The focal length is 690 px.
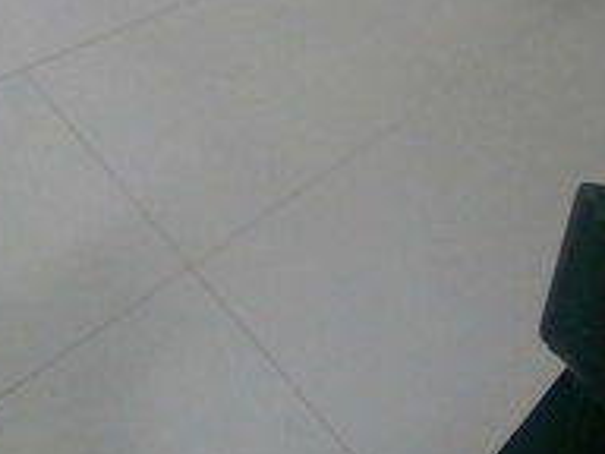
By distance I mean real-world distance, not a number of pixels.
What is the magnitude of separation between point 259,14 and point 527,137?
0.425 ft

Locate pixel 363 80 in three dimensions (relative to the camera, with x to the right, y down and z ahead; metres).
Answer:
(0.024, -0.061, 0.302)

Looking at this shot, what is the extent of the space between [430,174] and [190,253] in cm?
11.2

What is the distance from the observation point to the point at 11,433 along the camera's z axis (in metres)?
0.169

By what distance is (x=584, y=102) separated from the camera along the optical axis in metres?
0.359

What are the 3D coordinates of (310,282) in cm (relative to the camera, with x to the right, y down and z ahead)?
(0.2, 1.9, 23.7)

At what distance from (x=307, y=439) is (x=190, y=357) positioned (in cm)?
4.3

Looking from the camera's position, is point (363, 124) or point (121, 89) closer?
point (121, 89)

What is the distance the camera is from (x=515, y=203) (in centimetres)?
30.1

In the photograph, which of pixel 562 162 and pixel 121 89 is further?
pixel 562 162

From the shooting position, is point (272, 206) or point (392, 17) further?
point (392, 17)

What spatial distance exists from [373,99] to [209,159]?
0.282ft

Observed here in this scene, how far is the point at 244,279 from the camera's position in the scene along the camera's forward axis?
226mm

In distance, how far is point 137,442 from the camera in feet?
0.601

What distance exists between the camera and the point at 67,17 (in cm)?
25.2

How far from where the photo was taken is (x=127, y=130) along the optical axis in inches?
9.33

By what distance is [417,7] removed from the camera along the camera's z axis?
344 millimetres

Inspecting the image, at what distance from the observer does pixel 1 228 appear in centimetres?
19.7

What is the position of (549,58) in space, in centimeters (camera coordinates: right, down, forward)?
(11.6, -8.1, 36.6)

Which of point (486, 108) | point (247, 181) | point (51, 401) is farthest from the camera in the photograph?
point (486, 108)

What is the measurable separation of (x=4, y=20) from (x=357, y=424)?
187 millimetres

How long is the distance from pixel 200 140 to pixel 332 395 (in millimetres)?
101

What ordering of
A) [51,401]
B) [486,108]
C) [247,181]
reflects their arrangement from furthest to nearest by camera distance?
[486,108] > [247,181] > [51,401]
